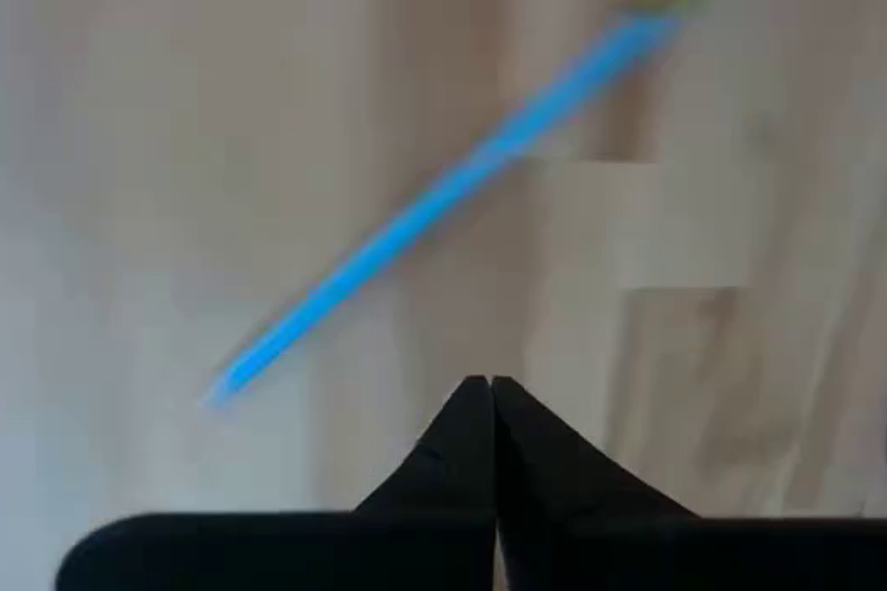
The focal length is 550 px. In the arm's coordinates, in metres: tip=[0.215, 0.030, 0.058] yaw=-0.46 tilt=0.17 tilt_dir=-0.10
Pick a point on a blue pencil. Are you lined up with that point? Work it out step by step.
Blue pencil: at (434, 203)
Where the gripper would land: (443, 307)
Gap right in the picture ≈ -0.002 m
Gap up in the picture ≈ 0.034 m
Picture right, in the arm's axes = (cos(yaw), sin(yaw)) = (cos(-0.46), sin(-0.46)) = (0.896, -0.444)
Picture up, in the arm's axes = (-sin(yaw), cos(yaw)) = (0.444, 0.896)
Move = gap right · picture right + gap up · picture up = -0.002 · (0.896, -0.444) + 0.034 · (0.444, 0.896) = (0.013, 0.031) m
New position = tip + move = (0.215, 0.030) + (0.013, 0.031) = (0.228, 0.061) m
Distance to move = √(0.013² + 0.031²) = 0.034 m
Lined up (within 0.02 m)? 0.034 ≥ 0.02, so no
